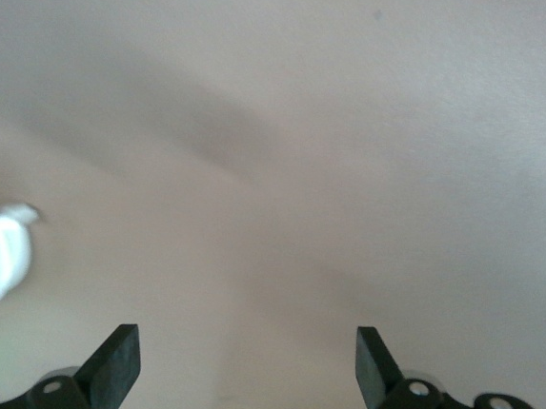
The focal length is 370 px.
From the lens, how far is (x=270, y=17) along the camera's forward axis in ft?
0.763

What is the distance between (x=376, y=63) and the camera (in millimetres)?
238

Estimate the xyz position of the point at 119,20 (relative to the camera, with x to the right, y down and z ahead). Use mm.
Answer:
(-101, -121, 241)

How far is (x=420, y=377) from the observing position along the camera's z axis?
0.354 meters

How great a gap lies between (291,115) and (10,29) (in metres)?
0.201

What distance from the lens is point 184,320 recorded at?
35.0cm

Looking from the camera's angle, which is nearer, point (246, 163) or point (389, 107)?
point (389, 107)

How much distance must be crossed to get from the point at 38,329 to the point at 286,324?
25.7 centimetres

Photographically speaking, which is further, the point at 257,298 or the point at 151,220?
the point at 257,298

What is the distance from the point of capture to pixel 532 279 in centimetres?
29.6

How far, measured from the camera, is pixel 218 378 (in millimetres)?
382

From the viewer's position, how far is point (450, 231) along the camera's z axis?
284 millimetres

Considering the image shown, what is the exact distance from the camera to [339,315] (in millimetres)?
331

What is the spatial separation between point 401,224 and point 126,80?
0.751 feet

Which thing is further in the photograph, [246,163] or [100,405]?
[246,163]

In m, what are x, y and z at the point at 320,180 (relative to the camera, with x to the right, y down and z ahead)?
(0.036, -0.018, 0.276)

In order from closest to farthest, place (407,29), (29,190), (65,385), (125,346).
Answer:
1. (65,385)
2. (125,346)
3. (407,29)
4. (29,190)

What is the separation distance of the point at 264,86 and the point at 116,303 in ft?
0.811

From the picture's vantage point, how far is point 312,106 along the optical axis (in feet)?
0.831

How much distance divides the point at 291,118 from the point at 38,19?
0.598ft

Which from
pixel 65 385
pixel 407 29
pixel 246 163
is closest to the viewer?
pixel 65 385

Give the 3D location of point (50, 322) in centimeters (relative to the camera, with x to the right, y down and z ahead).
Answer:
(-22.6, 12.1, 37.0)

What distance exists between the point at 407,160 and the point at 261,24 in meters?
0.136
